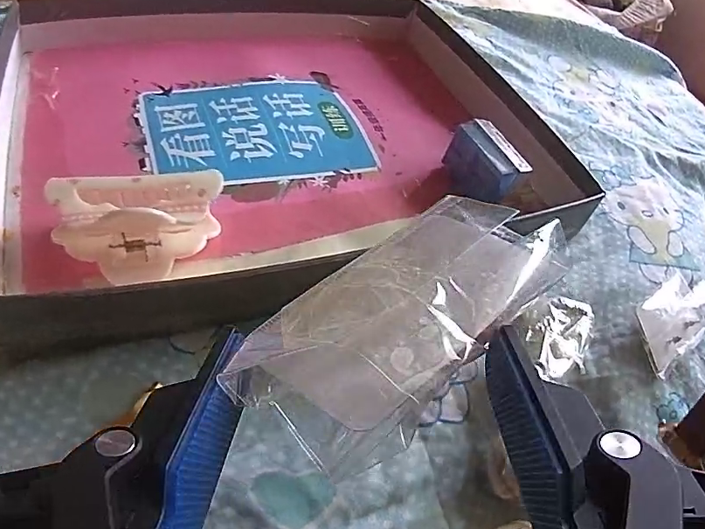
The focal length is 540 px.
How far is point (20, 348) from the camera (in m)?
0.16
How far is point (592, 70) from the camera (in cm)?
50.7
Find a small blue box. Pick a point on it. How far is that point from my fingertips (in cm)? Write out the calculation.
Where the fingertips would meet: pixel (362, 350), depth ≈ 13.1 cm
Small blue box: pixel (484, 168), depth ≈ 28.2 cm
Ahead = object depth - fingertip depth = 28.2 - 13.1 = 15.1 cm
Right of the fingertips ≈ 6.5 cm
Down from the fingertips ≈ -5.7 cm
Distance = sqrt(ahead^2 + right^2 + down^2) = sqrt(15.1^2 + 6.5^2 + (-5.7)^2) = 17.4 cm
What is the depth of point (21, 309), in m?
0.15
